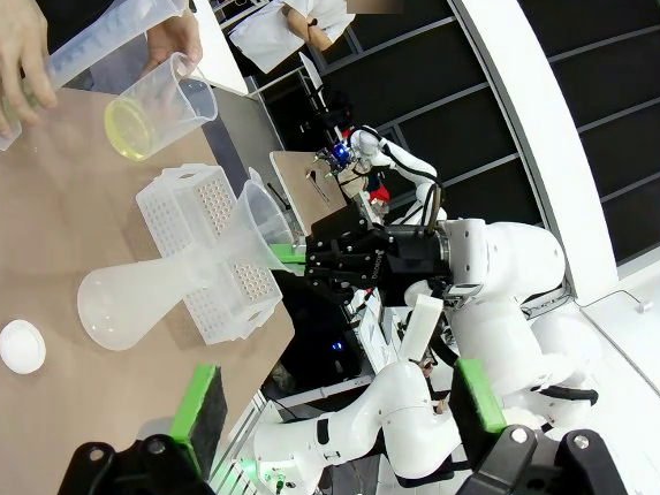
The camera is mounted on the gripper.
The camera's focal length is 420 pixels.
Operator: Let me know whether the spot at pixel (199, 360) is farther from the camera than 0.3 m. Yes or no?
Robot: yes
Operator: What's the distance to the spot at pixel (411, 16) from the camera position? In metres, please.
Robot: 4.00 m
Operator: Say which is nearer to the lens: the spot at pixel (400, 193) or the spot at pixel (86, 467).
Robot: the spot at pixel (86, 467)
